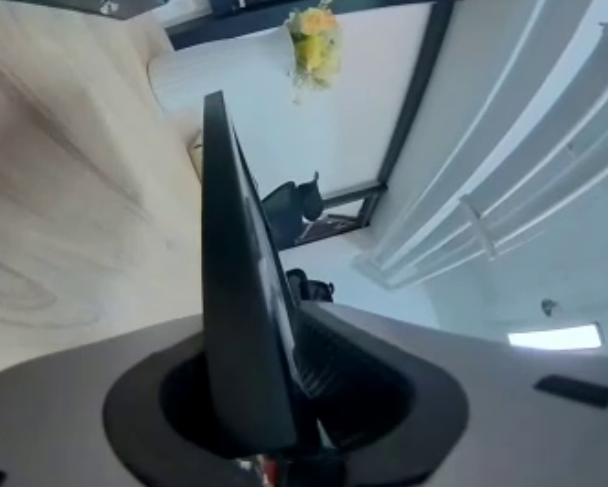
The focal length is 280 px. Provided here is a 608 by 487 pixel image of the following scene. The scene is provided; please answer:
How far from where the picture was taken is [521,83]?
2.891 feet

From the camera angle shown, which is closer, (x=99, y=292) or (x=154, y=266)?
(x=99, y=292)

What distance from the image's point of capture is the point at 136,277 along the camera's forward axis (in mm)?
247

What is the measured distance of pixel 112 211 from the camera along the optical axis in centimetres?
22.2

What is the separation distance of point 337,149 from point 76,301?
5.443 feet

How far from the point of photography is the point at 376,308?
3.746 metres

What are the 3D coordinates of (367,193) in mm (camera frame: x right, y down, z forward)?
(536, -412, 2288)

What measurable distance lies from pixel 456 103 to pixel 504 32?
46.1 centimetres

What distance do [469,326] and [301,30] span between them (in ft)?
13.667

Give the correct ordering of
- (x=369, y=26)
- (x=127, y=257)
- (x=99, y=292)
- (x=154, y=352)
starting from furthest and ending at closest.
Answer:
(x=369, y=26) > (x=127, y=257) > (x=99, y=292) > (x=154, y=352)

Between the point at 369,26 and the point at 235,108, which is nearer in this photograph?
the point at 369,26

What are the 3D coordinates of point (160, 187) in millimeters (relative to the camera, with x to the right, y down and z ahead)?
(-194, -70, 337)

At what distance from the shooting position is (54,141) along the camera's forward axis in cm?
14.9

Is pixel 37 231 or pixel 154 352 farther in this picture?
pixel 37 231

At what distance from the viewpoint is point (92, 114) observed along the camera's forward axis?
0.647 ft

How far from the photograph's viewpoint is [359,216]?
2.996 m

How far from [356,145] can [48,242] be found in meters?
1.726

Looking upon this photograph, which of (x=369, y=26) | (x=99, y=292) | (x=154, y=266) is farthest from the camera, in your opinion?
(x=369, y=26)

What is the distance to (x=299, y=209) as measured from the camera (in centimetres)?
154.7

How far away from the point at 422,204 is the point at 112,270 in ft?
7.449

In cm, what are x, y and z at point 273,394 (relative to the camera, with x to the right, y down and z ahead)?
(-0.7, 4.0, 7.1)

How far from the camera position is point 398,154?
188.2 cm

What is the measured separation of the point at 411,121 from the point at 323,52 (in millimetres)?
1354
